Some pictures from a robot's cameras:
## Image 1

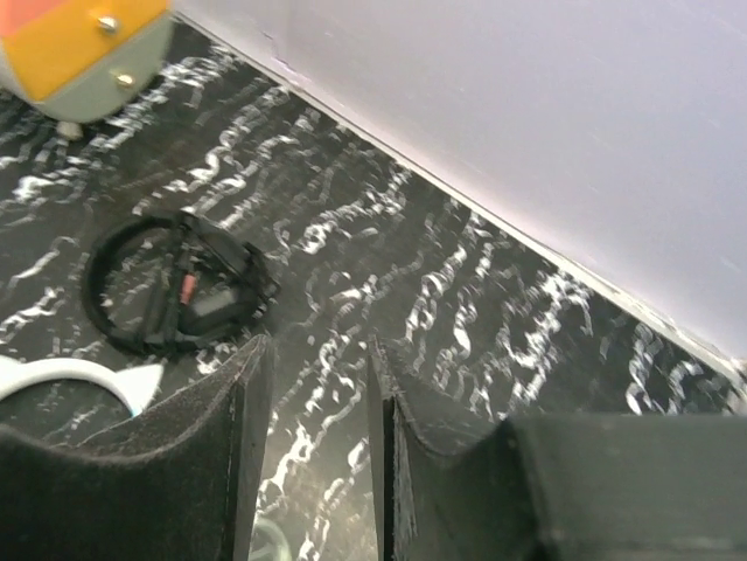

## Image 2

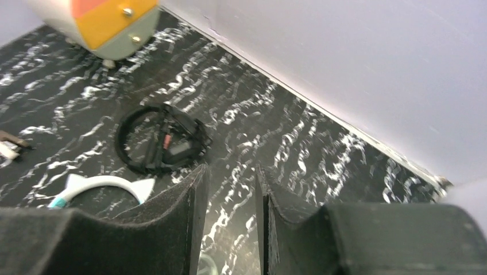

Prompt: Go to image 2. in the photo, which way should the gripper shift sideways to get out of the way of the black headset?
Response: right

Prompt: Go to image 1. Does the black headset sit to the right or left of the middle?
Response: left

